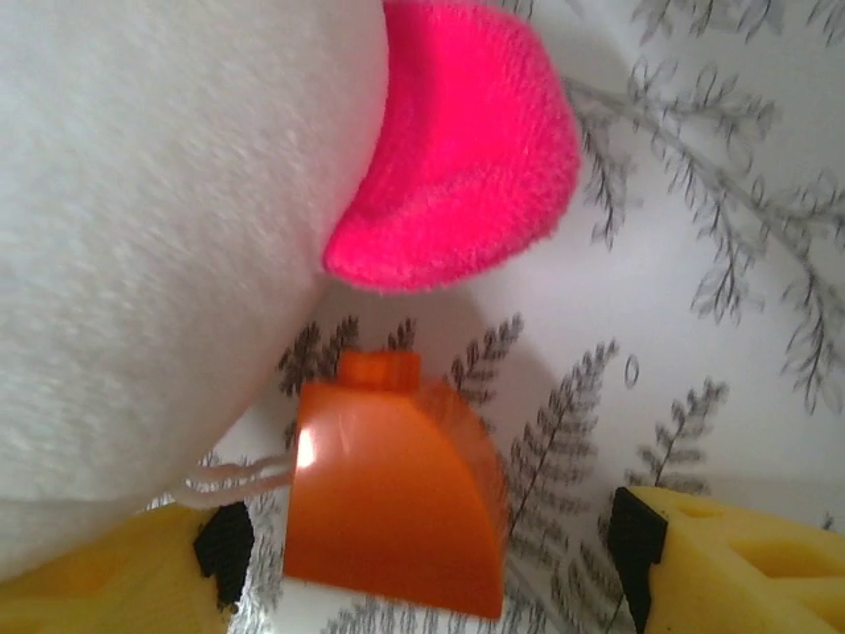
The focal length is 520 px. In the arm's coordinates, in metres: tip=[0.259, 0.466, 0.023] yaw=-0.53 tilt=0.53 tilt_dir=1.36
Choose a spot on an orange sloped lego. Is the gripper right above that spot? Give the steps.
Orange sloped lego: at (396, 507)
Spot straight below the gripper: (432, 513)
Gap right in the picture ≈ -0.002 m
Gap up in the picture ≈ 0.007 m
Picture right, in the arm's axes = (cos(yaw), sin(yaw)) = (cos(-0.53), sin(-0.53)) = (0.863, -0.506)
Picture up, in the arm's axes = (-sin(yaw), cos(yaw)) = (0.506, 0.863)
Move = gap right × picture right + gap up × picture up = -0.002 × (0.863, -0.506) + 0.007 × (0.506, 0.863) = (0.002, 0.007) m
Goal = tip + move = (0.259, 0.466) + (0.002, 0.007) = (0.261, 0.473) m
Length of the move = √(0.002² + 0.007²) = 0.007 m
Lined up (within 0.02 m)? 0.007 < 0.02, so yes
